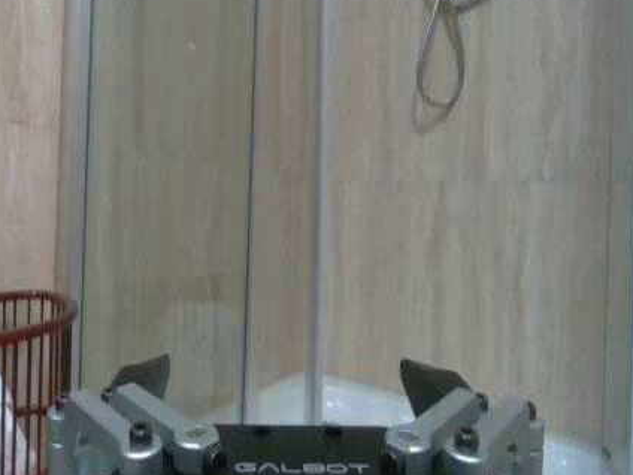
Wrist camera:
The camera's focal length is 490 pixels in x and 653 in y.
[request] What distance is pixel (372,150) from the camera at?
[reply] Pixel (372,150) has a depth from the camera of 1.46m.
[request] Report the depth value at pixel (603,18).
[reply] Pixel (603,18) lies at roughly 1.21m from the camera.
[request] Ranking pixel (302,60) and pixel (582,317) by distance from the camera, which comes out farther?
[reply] Comparing pixel (302,60) with pixel (582,317), the object at greater depth is pixel (582,317).
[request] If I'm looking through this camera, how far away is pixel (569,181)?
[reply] The camera sees pixel (569,181) at a depth of 1.25m.
